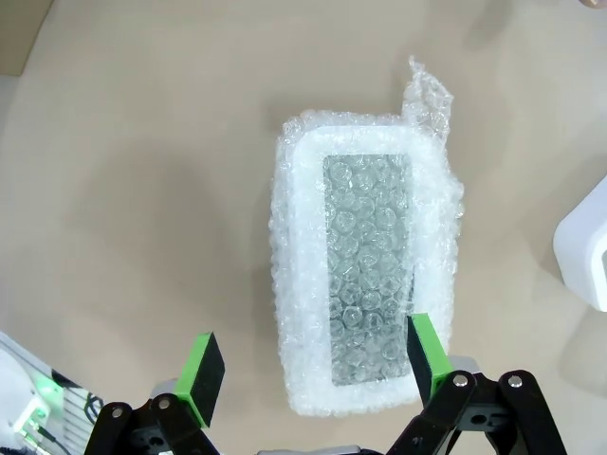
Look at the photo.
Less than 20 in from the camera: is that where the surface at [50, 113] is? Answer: yes
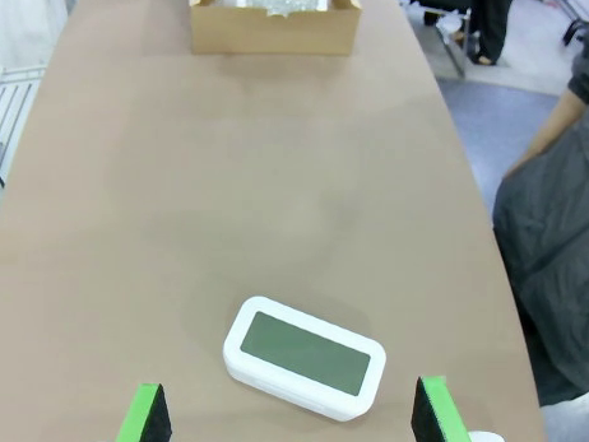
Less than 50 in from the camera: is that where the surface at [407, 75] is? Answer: yes
